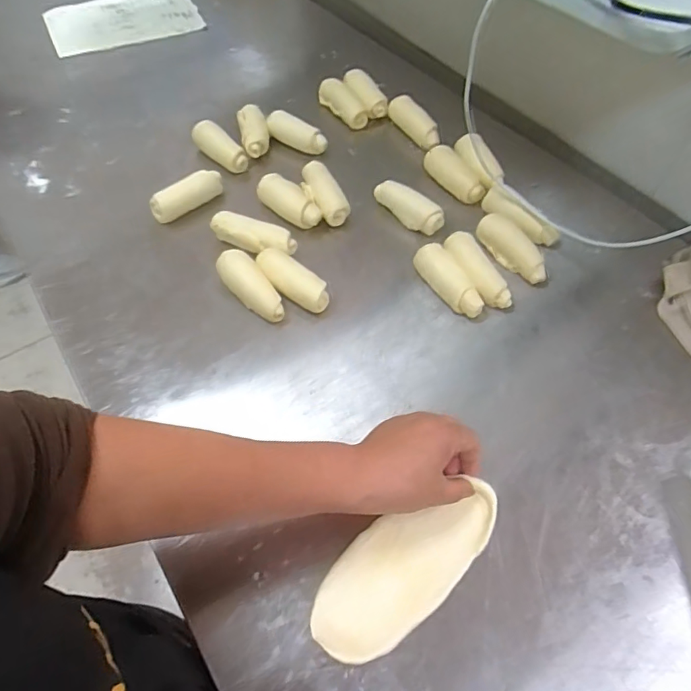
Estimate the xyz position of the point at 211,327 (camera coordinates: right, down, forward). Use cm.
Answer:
(-14.0, -1.9, 53.2)

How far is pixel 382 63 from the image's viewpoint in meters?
0.814

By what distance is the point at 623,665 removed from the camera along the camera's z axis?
36.1 centimetres

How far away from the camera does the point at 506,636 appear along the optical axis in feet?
1.213

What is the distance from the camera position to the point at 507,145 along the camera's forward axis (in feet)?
2.392

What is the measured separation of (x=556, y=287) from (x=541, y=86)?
33.3 centimetres

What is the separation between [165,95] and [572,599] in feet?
2.757

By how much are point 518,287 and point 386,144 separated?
11.55 inches

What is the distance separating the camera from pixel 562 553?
406 millimetres

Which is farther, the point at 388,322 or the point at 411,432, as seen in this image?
the point at 388,322

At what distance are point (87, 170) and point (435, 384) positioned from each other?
0.525 metres

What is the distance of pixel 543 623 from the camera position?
375mm

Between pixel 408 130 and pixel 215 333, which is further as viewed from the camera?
pixel 408 130

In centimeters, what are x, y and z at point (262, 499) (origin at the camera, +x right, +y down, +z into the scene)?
(-5.3, 9.7, 32.0)

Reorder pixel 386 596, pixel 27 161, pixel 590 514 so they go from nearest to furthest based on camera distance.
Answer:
1. pixel 386 596
2. pixel 590 514
3. pixel 27 161

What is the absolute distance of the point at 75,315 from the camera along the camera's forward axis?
1.745ft

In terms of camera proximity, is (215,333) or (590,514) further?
(215,333)

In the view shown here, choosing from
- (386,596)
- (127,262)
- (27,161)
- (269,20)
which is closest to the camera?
(386,596)

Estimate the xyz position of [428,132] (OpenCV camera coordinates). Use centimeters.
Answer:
(11.6, -29.6, 70.1)

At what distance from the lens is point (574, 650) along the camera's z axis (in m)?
0.365

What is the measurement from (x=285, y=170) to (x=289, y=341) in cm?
28.7

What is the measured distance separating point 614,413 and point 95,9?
105.3 centimetres

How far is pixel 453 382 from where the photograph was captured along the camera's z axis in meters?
0.488
